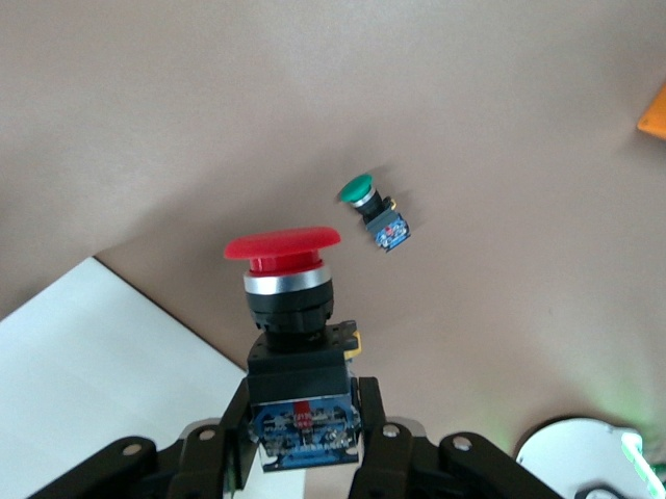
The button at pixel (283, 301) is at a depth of 0.128 meters.
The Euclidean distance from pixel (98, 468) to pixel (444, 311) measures 0.433 meters.
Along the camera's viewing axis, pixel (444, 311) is 0.488 meters out.
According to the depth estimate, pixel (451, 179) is 0.421 meters from the camera.
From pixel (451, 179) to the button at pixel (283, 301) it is 0.336 meters.
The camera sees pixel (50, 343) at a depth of 0.355 meters.
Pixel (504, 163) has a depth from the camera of 0.413 meters.
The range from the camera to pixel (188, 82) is 0.386 meters.
